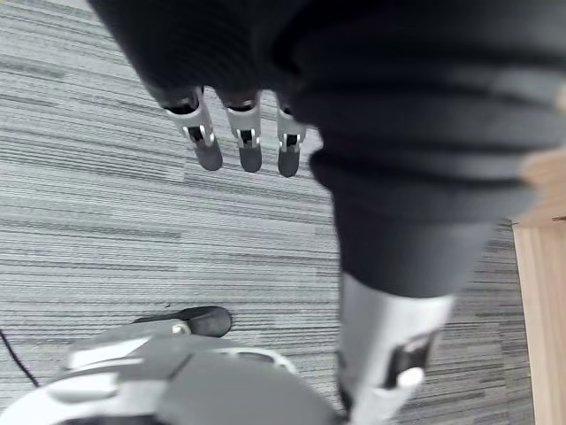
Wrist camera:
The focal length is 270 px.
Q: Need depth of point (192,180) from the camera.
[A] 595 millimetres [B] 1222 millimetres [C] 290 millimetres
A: A
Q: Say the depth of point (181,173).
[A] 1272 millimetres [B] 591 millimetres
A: B
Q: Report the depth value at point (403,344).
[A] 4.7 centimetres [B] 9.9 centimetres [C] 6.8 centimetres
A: C
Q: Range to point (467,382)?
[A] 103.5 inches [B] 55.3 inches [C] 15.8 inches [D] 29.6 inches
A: D
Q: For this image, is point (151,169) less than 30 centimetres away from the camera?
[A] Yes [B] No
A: B
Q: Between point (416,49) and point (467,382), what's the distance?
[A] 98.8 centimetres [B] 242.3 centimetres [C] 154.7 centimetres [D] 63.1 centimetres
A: A
